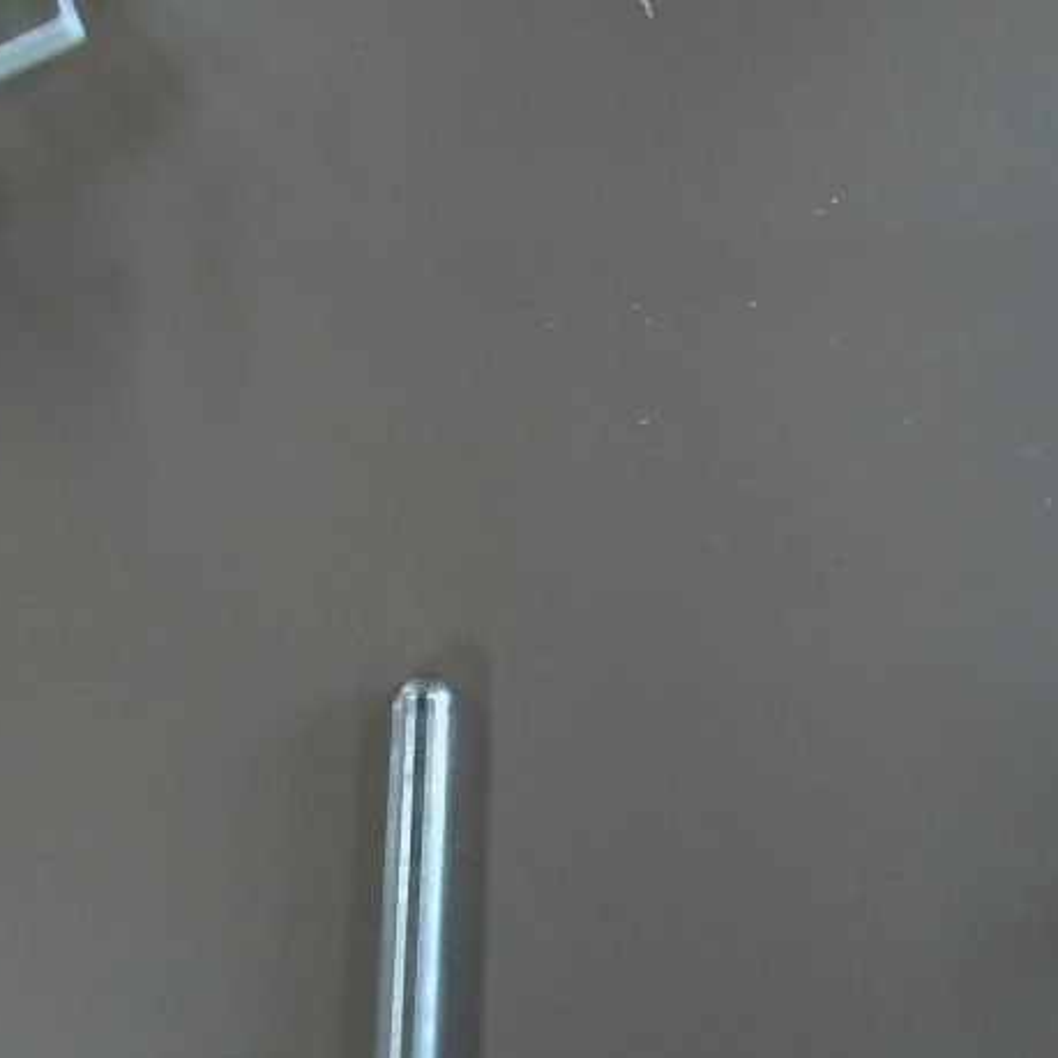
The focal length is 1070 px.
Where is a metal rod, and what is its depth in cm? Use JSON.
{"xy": [422, 715], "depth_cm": 37.7}
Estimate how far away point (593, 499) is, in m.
0.397
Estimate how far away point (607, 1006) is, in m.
0.393
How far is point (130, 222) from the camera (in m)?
0.397
